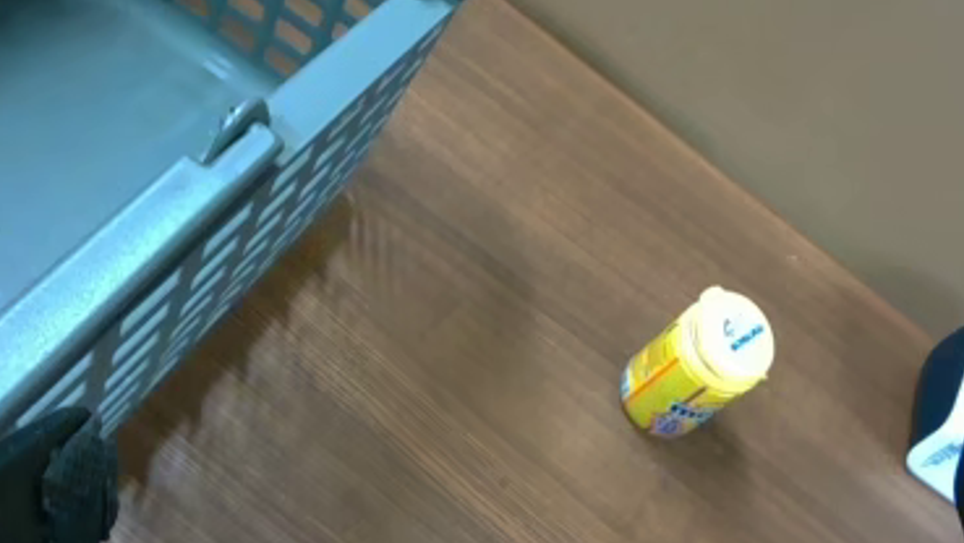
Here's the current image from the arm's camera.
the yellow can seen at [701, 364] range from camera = 472 mm.
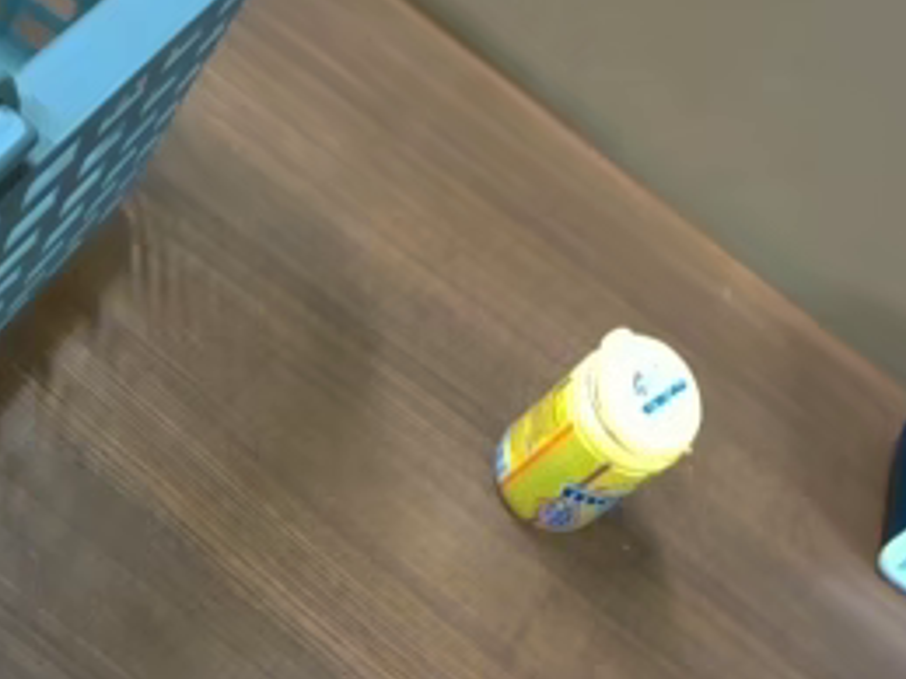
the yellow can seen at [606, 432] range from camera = 471 mm.
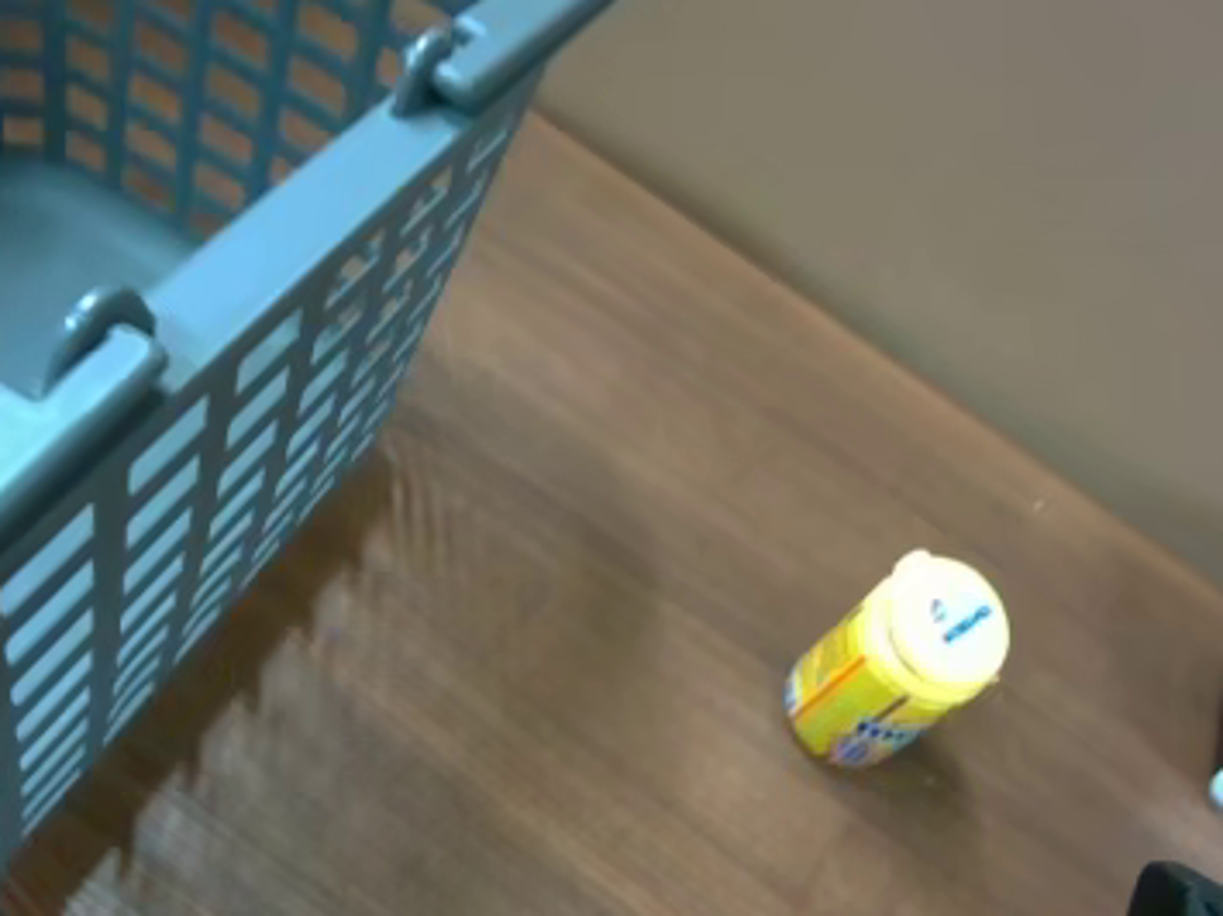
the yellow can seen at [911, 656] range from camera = 424 mm.
